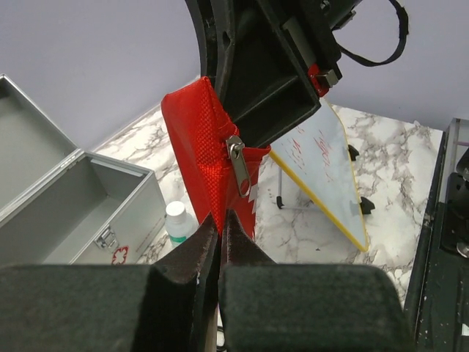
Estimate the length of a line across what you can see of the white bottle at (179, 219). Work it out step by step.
True size ≈ 4.3 cm
Endpoints: (166, 229), (188, 214)
Size in pixels = √((188 − 166)² + (229 − 214)²) = 27 px
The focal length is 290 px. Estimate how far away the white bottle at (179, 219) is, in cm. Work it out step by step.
Depth = focal length × true size / size in pixels = 290 × 4.3 / 27 = 46.2 cm
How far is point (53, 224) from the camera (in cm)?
49.5
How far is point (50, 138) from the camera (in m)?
0.508
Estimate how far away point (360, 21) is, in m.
0.673
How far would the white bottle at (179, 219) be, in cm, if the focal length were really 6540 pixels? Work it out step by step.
Depth = focal length × true size / size in pixels = 6540 × 4.3 / 27 = 1041.6 cm
